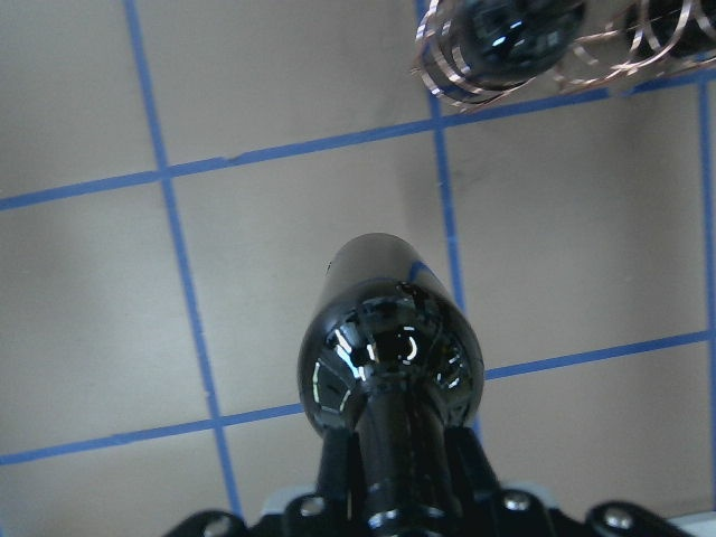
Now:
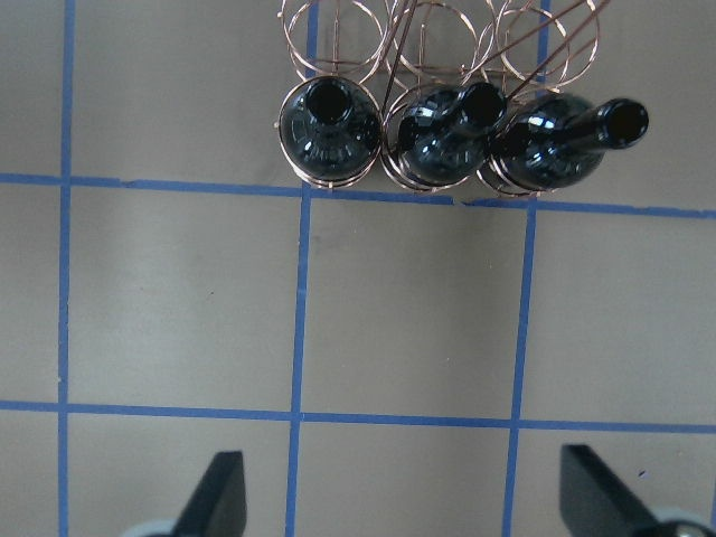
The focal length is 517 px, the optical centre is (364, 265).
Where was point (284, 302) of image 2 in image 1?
[435, 256]
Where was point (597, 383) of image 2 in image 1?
out of view
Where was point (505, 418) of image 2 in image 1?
[700, 331]
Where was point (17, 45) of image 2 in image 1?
[70, 26]
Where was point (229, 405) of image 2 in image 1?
hidden
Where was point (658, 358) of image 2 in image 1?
out of view
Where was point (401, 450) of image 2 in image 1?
[592, 389]
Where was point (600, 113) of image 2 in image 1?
out of view
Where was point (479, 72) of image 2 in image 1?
out of view
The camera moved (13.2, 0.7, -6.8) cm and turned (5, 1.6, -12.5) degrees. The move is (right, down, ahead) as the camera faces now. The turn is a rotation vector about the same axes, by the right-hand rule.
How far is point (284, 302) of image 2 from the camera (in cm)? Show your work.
Same point in image 1: (435, 256)
Lens distortion: small
Without the rotation = (435, 256) rotated by (-5, -1.6, 12.5) degrees = (416, 315)
Parallax in x = 416 - 284 = 132 px
Pixels from centre = 416 - 364 = 52 px
Depth = (focal length * move right - pixels from centre * move ahead) / parallax = (517 * 13.2 - 52 * (-6.8)) / 132 = (6824.4 - (-353.6)) / 132 = 7178 / 132 = 54.4 cm
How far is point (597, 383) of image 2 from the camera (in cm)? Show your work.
Same point in image 1: out of view, so can't triangulate
Depth ~ 56.6 cm
